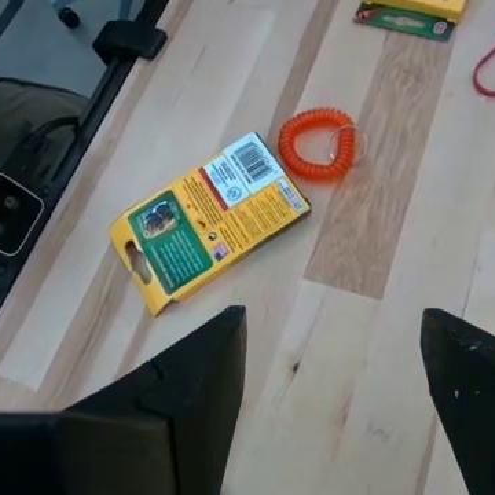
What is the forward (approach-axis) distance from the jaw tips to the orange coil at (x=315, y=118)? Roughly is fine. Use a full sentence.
The axial distance from the jaws to the orange coil at (x=315, y=118) is 21 centimeters.
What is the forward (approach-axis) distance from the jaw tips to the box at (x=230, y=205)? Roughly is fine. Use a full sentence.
The axial distance from the jaws to the box at (x=230, y=205) is 17 centimeters.
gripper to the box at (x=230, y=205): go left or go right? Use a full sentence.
Relative to my fingers, the box at (x=230, y=205) is on my left.
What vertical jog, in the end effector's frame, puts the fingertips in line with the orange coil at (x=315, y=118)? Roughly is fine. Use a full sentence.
The up/down offset of the orange coil at (x=315, y=118) from the tool axis, in the gripper's frame, is 3 centimeters up.
